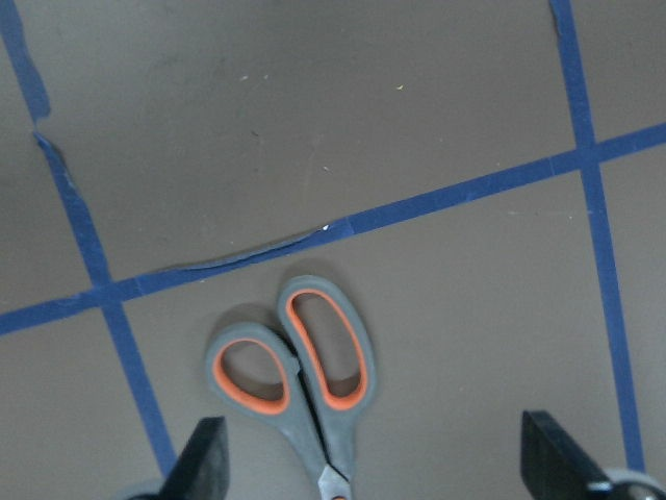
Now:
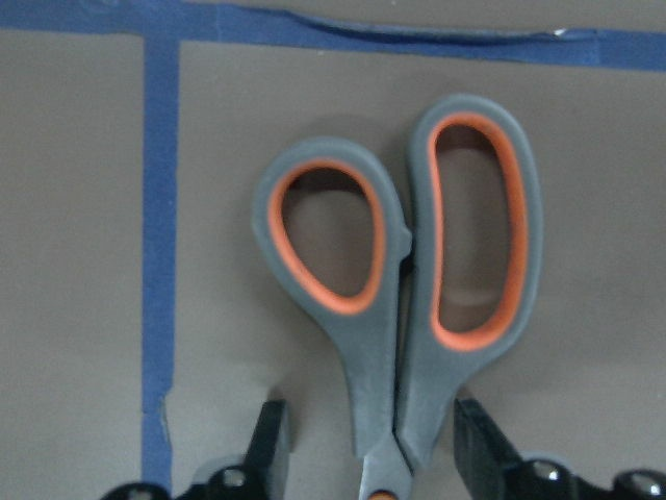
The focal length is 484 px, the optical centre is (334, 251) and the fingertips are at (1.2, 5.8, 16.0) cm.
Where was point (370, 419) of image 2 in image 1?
[313, 463]
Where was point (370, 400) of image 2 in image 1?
[309, 453]
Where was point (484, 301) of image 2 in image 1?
[352, 374]
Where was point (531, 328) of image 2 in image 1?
[382, 380]
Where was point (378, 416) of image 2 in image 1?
[317, 459]
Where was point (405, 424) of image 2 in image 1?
[333, 457]
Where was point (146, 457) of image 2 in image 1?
out of view
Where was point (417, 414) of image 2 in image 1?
[338, 450]
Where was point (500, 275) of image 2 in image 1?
[353, 359]
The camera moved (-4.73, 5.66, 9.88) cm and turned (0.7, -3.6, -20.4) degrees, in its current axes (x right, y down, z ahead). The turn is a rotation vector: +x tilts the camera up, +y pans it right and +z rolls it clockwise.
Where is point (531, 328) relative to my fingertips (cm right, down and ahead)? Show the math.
Match in image 1: (382, 380)
Lens distortion: small
Without the rotation = (382, 380) rotated by (-0.7, 3.6, 20.4) degrees = (363, 401)
Disparity in x = 363 - 531 = -168 px
Pixels from centre = 363 - 334 = 29 px
Depth = (focal length * move right - pixels from centre * move ahead) / disparity = (484 * (-4.73) - 29 * 9.88) / (-168) = (-2289.32 - 286.52) / (-168) = -2575.84 / (-168) = 15.3 cm
Right of the camera = (x - centre x) * depth / focal length = (531 - 334) * 15.3 / 484 = 6.2 cm
Down from the camera = (y - centre y) * depth / focal length = (328 - 251) * 15.3 / 484 = 2.4 cm
From the fingertips = (right, down, depth) - fingertips = (6.2, 2.4, 15.3) - (1.2, 5.8, 16.0) = (5.0, -3.4, -0.7) cm
Would the fingertips close on that exact spot? no
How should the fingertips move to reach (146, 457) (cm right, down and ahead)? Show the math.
Match in image 1: out of view, so can't triangulate
Estimated depth ≈ 15.6 cm
Right of the camera = (x - centre x) * depth / focal length = (146 - 334) * 15.6 / 484 = -6.1 cm
Down from the camera = (y - centre y) * depth / focal length = (457 - 251) * 15.6 / 484 = 6.6 cm
From the fingertips = (right, down, depth) - fingertips = (-6.1, 6.6, 15.6) - (1.2, 5.8, 16.0) = (-7.3, 0.8, -0.4) cm
Would the fingertips close on that exact spot? no
